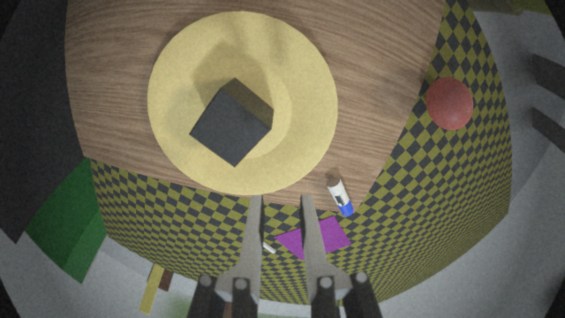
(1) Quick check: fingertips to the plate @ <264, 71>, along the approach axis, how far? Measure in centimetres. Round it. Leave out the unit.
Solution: 10
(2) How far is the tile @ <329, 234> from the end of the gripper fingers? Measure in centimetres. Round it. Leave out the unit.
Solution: 22
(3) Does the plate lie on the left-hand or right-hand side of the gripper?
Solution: left
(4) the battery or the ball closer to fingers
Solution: battery
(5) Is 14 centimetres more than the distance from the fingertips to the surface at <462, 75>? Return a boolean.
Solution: false
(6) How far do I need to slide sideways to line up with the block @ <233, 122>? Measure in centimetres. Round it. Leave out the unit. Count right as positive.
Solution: -3
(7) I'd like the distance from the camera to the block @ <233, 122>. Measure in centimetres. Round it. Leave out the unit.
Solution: 13
